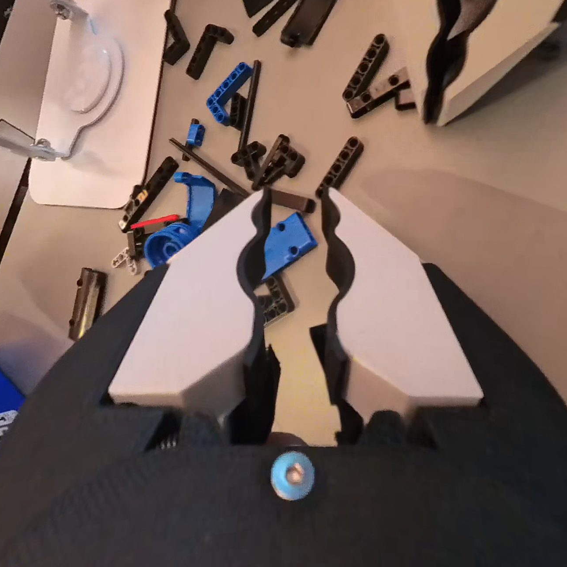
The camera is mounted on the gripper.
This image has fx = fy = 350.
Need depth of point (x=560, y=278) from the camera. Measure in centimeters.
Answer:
Approx. 14.4cm
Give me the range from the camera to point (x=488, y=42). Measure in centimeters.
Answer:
Approx. 11.2cm
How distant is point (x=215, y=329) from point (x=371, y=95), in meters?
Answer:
Approx. 0.157m
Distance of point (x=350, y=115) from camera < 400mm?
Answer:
Yes
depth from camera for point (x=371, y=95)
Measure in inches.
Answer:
Approx. 6.8in
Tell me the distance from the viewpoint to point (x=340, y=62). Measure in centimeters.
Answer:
Approx. 18.9cm
